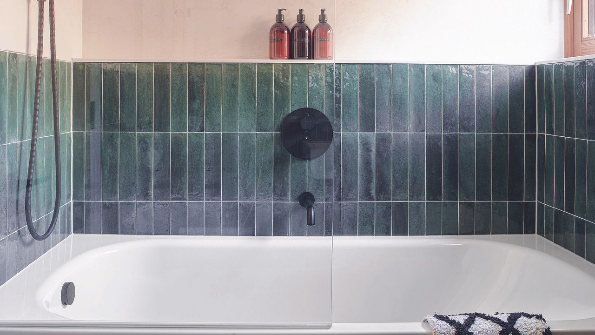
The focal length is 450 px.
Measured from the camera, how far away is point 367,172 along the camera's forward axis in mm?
2205

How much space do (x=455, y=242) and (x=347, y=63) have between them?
1.03m

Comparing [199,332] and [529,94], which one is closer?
[199,332]

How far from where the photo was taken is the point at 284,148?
1.44 metres

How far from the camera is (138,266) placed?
4.74ft

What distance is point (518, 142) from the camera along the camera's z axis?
7.38 ft

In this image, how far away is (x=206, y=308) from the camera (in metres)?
1.43

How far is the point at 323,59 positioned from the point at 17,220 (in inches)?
45.1

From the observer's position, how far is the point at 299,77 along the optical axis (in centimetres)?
145

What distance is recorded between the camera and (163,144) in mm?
1408

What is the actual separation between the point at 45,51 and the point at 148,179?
0.54 meters

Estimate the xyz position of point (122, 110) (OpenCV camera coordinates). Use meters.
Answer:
(-0.55, -0.18, 1.39)

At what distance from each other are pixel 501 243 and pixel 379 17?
1270 millimetres

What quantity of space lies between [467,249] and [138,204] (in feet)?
5.15

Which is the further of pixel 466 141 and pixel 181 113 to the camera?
pixel 466 141

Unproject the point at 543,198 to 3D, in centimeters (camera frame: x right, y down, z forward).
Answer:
(122, 15, 222)

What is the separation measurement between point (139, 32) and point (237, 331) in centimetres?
98

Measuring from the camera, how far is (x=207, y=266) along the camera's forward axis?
4.70 feet

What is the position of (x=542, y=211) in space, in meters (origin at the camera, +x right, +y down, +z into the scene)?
(1.22, 0.22, 2.23)

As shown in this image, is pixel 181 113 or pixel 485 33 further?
pixel 485 33

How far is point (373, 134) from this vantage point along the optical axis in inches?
86.5
